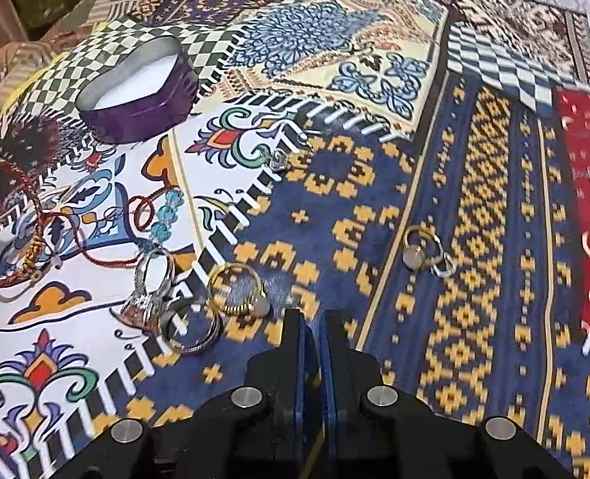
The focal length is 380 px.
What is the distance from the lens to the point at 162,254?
0.150 meters

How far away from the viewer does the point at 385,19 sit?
0.248 metres

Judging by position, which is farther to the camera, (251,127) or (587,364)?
(251,127)

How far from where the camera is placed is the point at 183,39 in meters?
0.318

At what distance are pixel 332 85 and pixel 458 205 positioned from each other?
0.099 metres

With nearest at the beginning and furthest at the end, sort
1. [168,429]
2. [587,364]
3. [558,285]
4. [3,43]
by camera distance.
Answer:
[168,429], [587,364], [558,285], [3,43]

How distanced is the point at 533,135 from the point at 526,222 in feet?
0.253

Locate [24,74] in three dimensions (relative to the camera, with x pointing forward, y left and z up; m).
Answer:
(0.678, 0.653, 0.390)

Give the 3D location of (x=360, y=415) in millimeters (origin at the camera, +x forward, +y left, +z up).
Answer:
(76, -14, -39)

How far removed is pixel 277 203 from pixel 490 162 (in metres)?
0.118

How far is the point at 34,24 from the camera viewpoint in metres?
1.235

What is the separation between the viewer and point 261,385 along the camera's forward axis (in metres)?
0.085

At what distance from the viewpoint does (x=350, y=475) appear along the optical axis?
0.223 ft

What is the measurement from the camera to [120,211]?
166 mm

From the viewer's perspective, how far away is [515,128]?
201 millimetres

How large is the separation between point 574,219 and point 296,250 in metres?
0.141

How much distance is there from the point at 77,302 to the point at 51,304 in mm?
14

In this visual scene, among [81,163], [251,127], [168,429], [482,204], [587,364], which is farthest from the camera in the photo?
[81,163]

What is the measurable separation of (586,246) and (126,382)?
0.203 meters

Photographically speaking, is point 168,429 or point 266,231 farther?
point 266,231

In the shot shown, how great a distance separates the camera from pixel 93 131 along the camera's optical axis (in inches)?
10.31

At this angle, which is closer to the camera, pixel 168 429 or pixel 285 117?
pixel 168 429

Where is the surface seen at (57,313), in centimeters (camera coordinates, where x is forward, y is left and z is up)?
(13.2, 9.7, -3.1)
